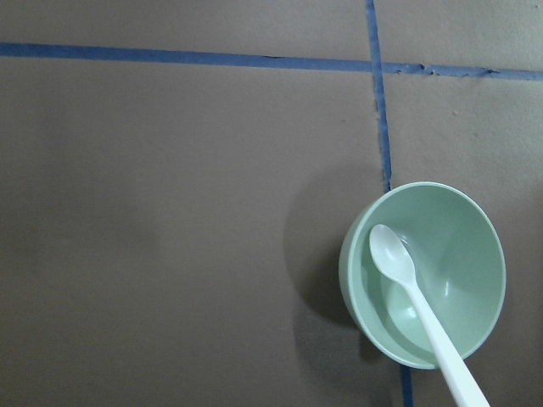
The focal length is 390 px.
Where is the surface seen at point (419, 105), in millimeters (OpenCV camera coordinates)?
(139, -94, 370)

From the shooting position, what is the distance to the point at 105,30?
0.980 ft

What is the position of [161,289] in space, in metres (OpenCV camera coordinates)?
(-0.082, 0.062, 0.294)

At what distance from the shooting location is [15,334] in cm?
26.5

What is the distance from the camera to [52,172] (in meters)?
0.28

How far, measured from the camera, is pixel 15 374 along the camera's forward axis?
0.864 ft

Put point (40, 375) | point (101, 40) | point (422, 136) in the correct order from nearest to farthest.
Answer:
1. point (40, 375)
2. point (101, 40)
3. point (422, 136)

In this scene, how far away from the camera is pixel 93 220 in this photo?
285 millimetres

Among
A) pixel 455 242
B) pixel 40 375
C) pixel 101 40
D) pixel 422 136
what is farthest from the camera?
pixel 422 136

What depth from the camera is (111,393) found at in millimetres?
278

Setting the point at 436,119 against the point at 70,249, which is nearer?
the point at 70,249

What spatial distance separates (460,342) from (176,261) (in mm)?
229

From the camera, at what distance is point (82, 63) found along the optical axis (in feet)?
0.96

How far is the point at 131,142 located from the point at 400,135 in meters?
0.23

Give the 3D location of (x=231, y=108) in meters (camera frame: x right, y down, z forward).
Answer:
(-0.033, -0.079, 0.321)

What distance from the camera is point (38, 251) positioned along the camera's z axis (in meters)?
0.27

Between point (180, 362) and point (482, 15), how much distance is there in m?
0.43

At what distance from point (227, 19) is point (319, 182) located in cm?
15.5

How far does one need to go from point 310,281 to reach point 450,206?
130 millimetres

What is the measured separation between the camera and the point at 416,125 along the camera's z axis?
368mm

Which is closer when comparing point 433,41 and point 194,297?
point 194,297

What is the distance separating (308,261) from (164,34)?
21.6 centimetres

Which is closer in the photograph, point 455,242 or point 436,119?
point 455,242
